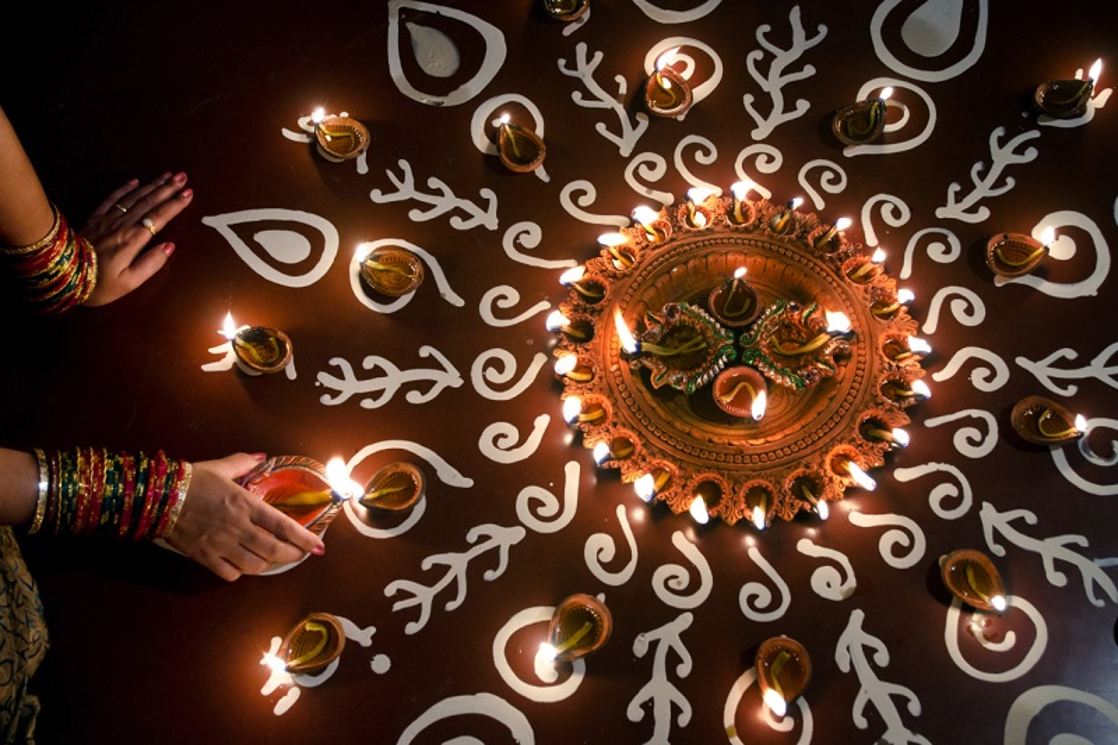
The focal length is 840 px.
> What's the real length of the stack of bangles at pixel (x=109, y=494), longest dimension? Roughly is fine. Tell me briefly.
around 4 inches
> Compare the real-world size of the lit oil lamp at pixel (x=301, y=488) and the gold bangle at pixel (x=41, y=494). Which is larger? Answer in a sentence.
The lit oil lamp is bigger.
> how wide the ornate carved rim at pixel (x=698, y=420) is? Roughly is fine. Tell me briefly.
roughly 11 inches
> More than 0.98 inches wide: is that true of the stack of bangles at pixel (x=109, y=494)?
Yes
